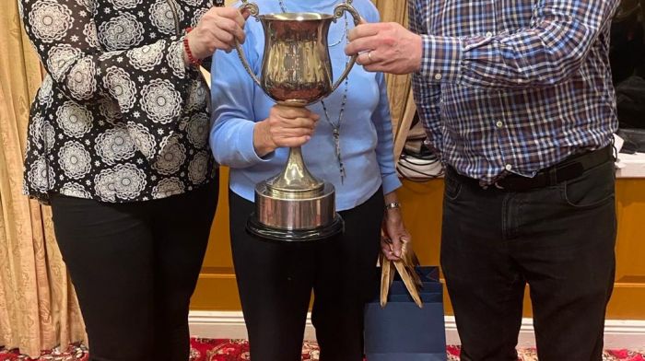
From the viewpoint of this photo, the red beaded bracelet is 2.11 metres away.
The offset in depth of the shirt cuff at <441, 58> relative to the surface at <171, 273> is -0.41 metres.
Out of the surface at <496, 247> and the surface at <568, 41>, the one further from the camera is the surface at <496, 247>.
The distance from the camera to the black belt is 2.24 metres.
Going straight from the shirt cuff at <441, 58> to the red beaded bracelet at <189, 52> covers 0.54 metres.
